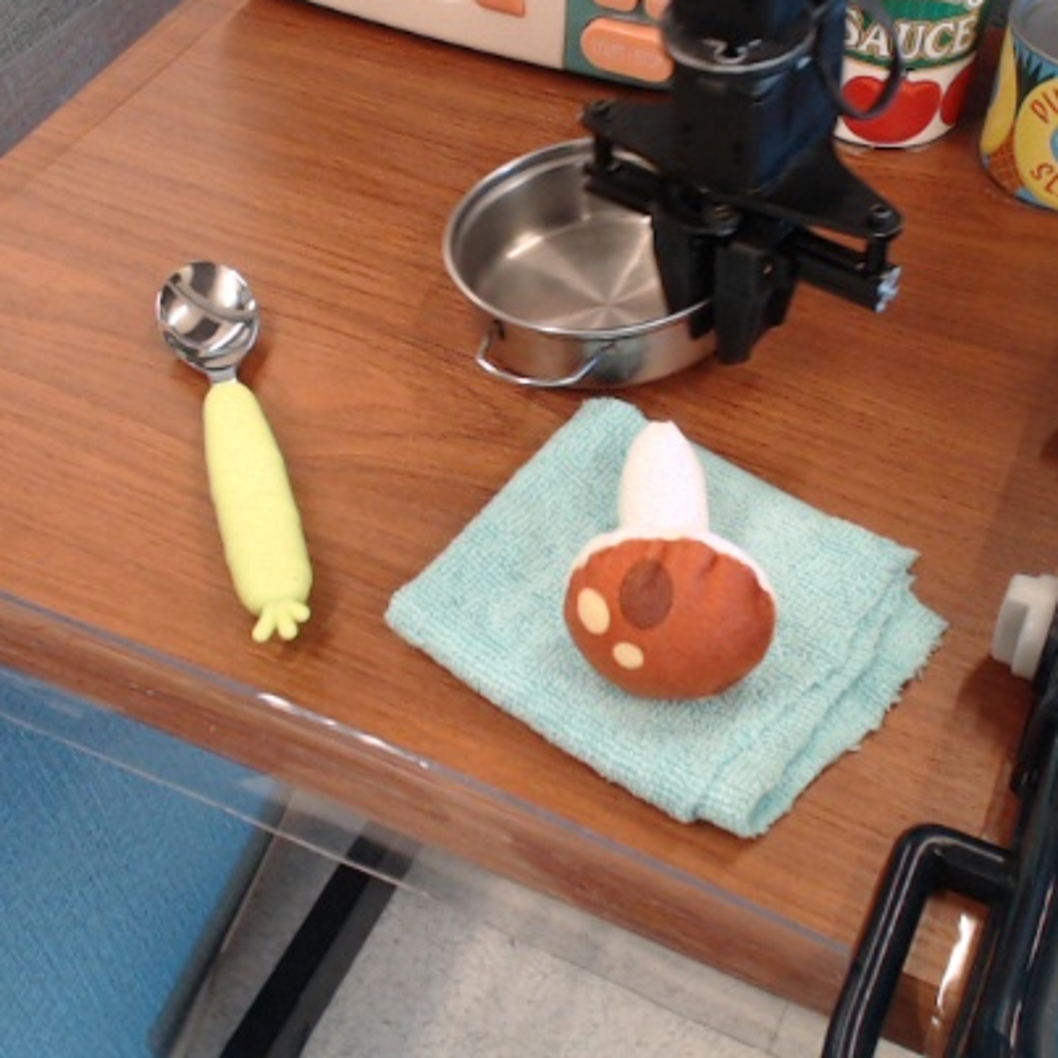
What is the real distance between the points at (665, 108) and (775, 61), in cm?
6.5
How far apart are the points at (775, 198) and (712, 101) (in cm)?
3.2
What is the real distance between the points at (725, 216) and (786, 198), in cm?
2.8
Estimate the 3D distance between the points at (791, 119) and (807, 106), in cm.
0.8
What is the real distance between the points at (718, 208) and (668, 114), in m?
0.031
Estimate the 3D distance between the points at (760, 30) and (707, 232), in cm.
8.0
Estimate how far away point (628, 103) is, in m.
0.465
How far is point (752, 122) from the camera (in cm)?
41.8
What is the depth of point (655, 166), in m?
0.474
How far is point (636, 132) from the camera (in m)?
0.456
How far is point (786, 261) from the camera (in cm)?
45.3
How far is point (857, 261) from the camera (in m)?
0.442
